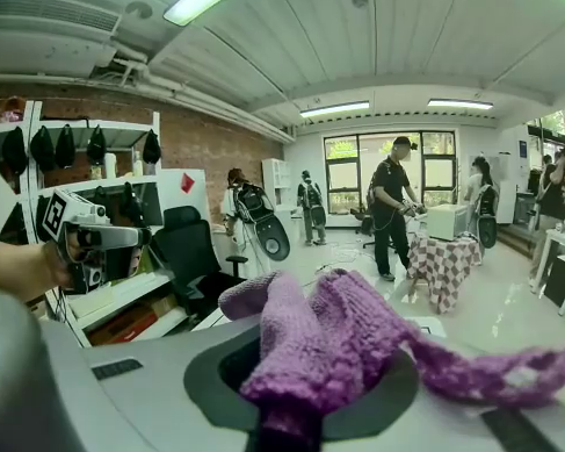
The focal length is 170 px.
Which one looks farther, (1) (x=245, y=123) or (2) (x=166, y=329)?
(1) (x=245, y=123)

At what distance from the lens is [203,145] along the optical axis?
2740mm

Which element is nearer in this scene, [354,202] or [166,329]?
[166,329]

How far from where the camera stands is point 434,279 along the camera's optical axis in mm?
1248

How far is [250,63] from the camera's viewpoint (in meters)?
1.862

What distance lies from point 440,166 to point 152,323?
22.506 ft

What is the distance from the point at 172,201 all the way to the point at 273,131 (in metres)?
3.255

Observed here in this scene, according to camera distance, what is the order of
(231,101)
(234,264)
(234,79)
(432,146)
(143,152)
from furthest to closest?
(432,146) → (231,101) → (234,79) → (234,264) → (143,152)

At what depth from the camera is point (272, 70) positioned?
86.29 inches

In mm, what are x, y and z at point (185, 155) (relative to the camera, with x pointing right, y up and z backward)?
(-1498, 1061, -2441)

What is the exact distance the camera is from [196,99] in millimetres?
2134

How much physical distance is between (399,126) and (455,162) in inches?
77.35

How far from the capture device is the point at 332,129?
4665mm

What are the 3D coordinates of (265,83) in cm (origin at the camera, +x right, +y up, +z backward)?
(-35.6, 245.9, -256.7)

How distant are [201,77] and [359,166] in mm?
4549

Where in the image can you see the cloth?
[325,348]

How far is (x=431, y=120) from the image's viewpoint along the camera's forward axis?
3.368 meters

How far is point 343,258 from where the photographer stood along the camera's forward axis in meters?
3.108
